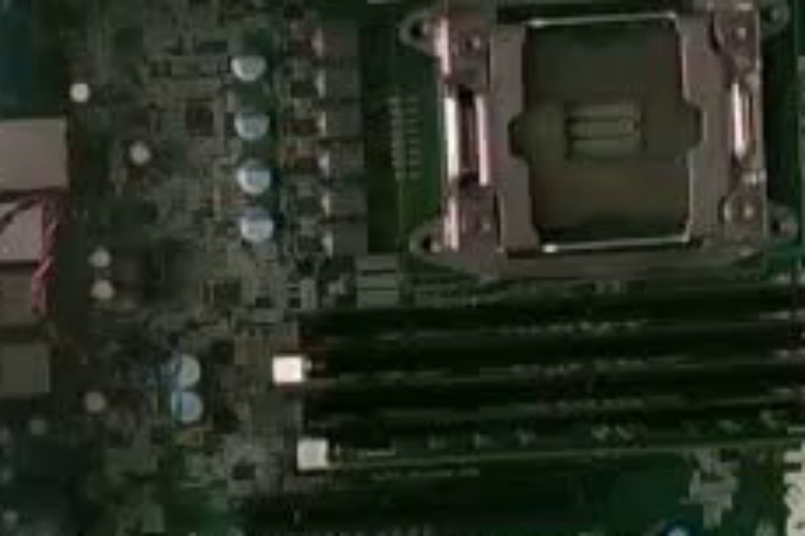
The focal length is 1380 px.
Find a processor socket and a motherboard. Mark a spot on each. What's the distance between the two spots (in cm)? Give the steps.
Processor socket: pixel (600, 106), depth ≈ 36.0 cm
Motherboard: pixel (540, 222), depth ≈ 35.9 cm
Gap in the image plane ≈ 3.4 cm
Depth gap = 36.0 - 35.9 = 0.1 cm
Total distance = √(gap in the image plane² + depth gap²) = √(3.4² + 0.1²) = 3.4 cm
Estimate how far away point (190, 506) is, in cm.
36.2
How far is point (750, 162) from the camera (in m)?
0.36
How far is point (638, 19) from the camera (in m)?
0.36
